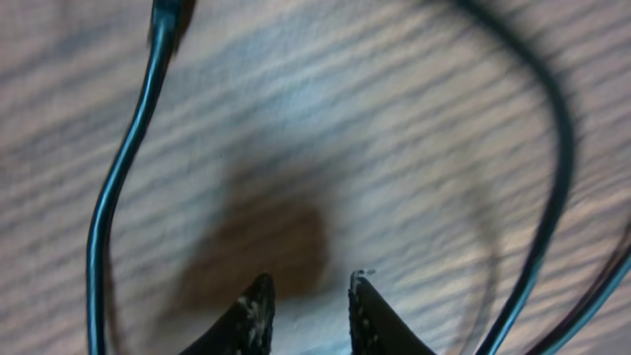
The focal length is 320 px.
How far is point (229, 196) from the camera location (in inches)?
4.31

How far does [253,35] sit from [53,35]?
65mm

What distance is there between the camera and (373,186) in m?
0.115

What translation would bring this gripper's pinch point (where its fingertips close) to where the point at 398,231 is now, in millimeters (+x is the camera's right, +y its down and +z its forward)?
(31, -15, 21)

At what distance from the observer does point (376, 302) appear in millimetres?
74

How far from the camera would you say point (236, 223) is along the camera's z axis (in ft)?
0.360

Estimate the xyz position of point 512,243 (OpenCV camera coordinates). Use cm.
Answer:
(7.5, 2.5, 12.1)

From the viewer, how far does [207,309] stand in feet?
0.355

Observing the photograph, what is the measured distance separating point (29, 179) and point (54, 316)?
4.5cm

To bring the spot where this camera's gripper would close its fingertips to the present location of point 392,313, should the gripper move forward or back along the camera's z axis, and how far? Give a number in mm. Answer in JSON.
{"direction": "back", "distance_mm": 26}

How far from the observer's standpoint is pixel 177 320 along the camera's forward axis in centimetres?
10.7

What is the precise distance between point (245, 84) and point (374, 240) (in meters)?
0.071

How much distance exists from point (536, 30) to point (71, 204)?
0.591ft

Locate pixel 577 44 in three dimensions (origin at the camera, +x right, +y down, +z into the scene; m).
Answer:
(0.103, -0.053, 0.126)

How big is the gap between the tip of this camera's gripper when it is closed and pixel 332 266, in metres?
0.019

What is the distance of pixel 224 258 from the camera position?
10.9 cm

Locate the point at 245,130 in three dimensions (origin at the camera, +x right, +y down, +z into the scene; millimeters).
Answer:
(-25, -16, 110)

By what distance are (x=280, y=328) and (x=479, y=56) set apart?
12.4 cm

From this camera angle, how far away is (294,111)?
11.3 cm

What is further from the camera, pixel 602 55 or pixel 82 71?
pixel 602 55

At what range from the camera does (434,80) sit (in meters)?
0.119

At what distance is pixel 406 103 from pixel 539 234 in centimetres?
7.3

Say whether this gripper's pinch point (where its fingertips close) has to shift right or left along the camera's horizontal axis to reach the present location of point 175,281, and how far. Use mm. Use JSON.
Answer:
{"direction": "left", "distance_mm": 47}

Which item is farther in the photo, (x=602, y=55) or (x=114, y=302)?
(x=602, y=55)

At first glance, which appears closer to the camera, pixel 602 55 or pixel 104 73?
pixel 104 73
